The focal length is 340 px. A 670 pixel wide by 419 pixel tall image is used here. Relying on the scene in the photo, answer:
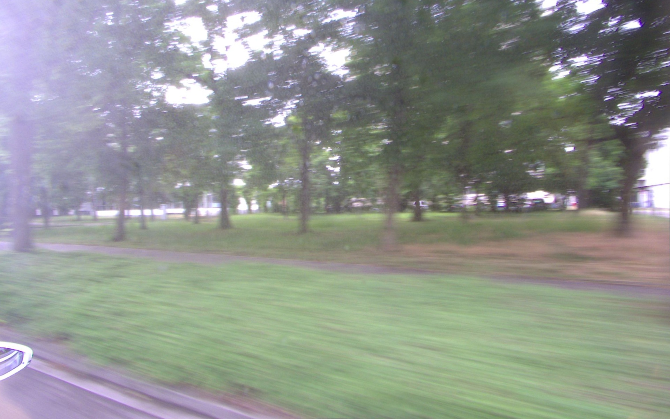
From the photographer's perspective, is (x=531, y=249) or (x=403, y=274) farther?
(x=531, y=249)

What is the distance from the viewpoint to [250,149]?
8104mm

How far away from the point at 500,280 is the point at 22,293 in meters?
7.54

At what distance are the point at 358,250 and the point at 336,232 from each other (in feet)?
18.8

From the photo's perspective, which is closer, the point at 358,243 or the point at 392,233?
the point at 392,233

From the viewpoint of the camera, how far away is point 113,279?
5359mm

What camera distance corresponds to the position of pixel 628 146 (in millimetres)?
9275

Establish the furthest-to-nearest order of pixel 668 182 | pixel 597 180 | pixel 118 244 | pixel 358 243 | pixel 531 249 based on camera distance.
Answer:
pixel 668 182
pixel 597 180
pixel 118 244
pixel 358 243
pixel 531 249

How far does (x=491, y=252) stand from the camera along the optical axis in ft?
27.2

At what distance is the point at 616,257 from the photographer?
723cm

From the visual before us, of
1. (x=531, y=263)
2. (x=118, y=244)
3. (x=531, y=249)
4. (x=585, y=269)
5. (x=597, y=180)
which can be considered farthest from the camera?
(x=597, y=180)

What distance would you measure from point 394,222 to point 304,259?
8.56 ft

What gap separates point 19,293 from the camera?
483cm

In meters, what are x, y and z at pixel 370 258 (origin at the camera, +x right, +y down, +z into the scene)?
(0.87, 1.02, 8.57)

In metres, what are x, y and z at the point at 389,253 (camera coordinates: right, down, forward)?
(1.42, 0.95, 8.97)

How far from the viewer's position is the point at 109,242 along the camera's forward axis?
1399 centimetres

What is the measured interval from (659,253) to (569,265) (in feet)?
6.71

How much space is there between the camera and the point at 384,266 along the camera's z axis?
769 cm

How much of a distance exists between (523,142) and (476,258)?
930 centimetres

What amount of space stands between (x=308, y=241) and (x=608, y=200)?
34.4m

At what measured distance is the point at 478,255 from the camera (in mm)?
8169

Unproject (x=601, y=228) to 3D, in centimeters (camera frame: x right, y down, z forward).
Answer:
(867, 40, 1115)

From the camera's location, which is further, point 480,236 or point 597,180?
point 597,180
